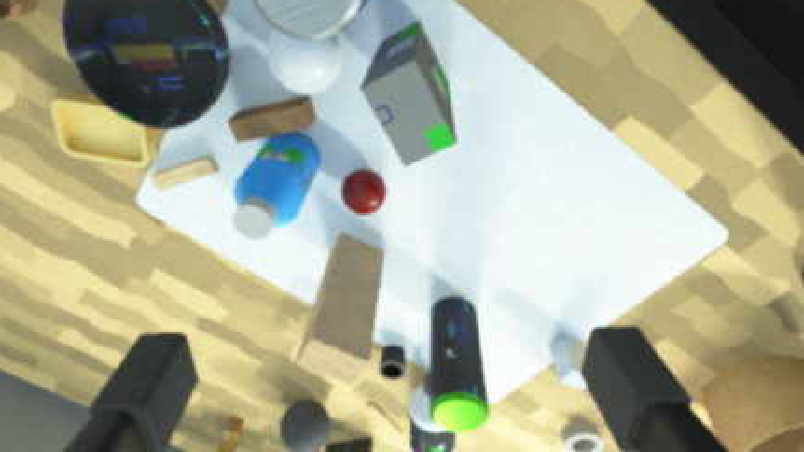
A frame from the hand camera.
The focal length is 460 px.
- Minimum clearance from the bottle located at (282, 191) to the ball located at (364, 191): 25 mm
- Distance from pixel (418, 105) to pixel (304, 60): 114 mm
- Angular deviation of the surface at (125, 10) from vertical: 90°
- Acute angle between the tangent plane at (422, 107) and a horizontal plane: 0°
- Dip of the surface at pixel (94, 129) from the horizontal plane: 0°
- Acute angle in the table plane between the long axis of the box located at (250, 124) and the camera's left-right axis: 13°
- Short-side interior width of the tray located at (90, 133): 45 mm
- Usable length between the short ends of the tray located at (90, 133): 73 mm
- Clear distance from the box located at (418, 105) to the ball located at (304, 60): 28 mm
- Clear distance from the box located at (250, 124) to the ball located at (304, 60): 11 mm
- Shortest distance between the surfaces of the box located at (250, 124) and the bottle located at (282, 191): 5 mm
